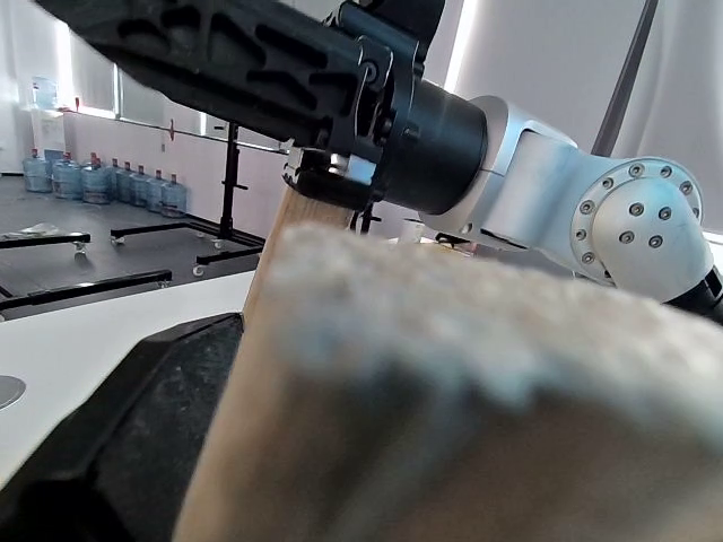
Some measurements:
### How much farther from the camera is point (533, 160) than point (629, 452)?
[A] 122 millimeters
[B] 82 millimeters
[C] 180 millimeters
[D] 55 millimeters
[B]

### What's the spatial distance between point (412, 178) and point (382, 54)?
[A] 45 millimeters
[B] 24 millimeters
[C] 84 millimeters
[D] 13 millimeters
[A]

### In this image, which is closer: point (87, 308) or point (635, 439)?
[A] point (87, 308)
[B] point (635, 439)
[B]

